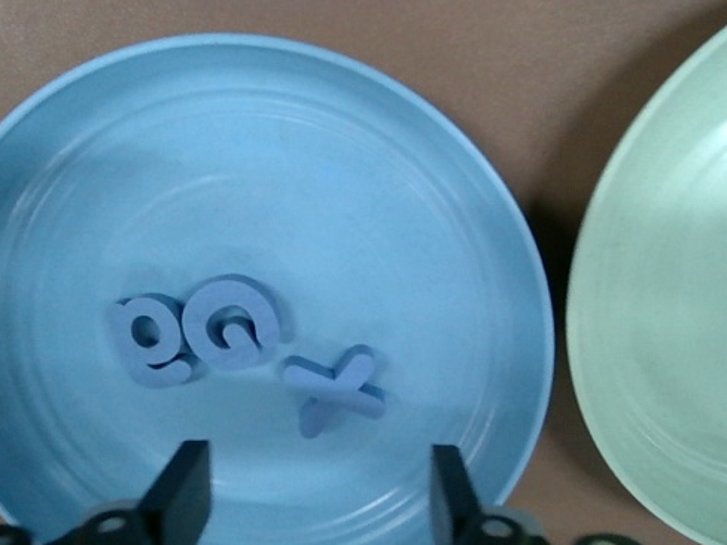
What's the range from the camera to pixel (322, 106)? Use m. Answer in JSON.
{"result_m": 0.174}

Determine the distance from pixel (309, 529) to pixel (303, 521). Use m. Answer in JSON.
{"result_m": 0.004}

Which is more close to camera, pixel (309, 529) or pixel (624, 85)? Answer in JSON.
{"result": "pixel (624, 85)"}

